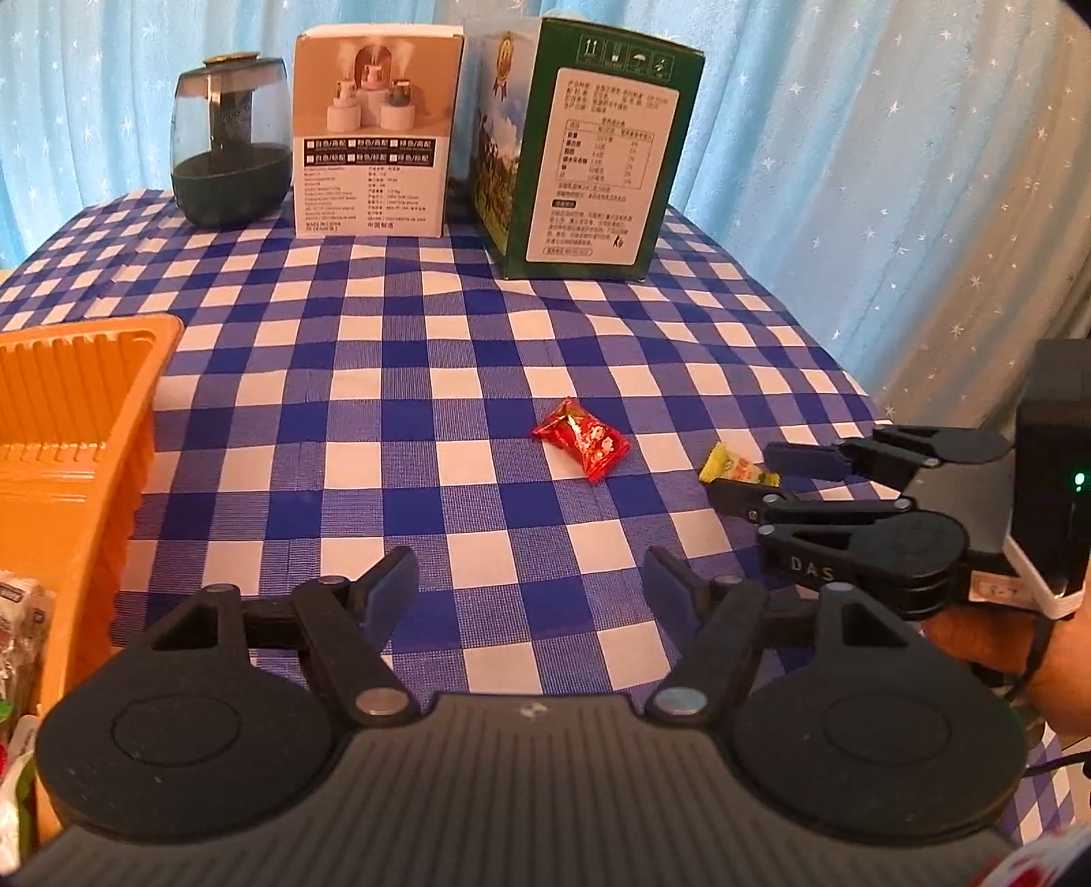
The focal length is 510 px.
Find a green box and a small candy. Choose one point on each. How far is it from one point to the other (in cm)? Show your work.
Green box: pixel (585, 109), depth ≈ 29.5 cm
Small candy: pixel (570, 426), depth ≈ 26.4 cm
Difference in the image plane ≈ 21.6 cm
Depth difference = 29.5 - 26.4 = 3.1 cm
Total distance = sqrt(difference in the image plane^2 + depth difference^2) = sqrt(21.6^2 + 3.1^2) = 21.8 cm
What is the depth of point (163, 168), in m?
0.611
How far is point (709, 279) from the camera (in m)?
0.450
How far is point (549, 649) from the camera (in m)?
0.194
